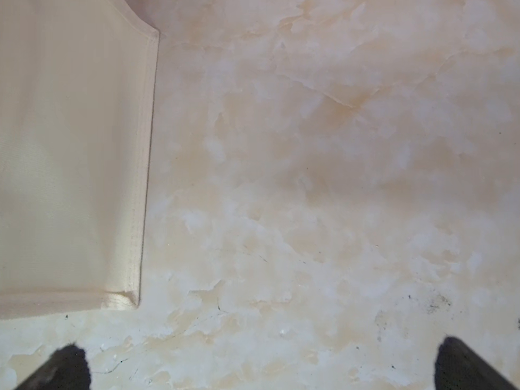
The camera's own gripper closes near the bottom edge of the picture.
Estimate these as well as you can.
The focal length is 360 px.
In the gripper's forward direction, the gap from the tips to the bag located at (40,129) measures 5.2 inches.
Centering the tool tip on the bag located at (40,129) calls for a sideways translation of 5.2 inches left.
